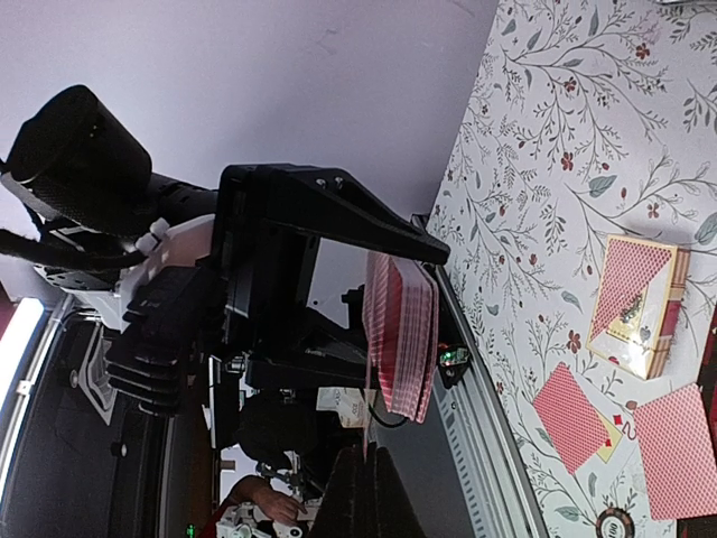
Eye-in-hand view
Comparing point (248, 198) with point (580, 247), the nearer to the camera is point (248, 198).
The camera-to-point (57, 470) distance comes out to 100.2 inches.
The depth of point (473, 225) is 18.9 inches.
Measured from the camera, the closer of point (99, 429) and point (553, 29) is point (553, 29).
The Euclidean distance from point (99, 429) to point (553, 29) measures 189.3 inches.
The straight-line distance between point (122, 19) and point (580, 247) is 24.7 inches.
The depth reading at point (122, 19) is 15.2 inches.
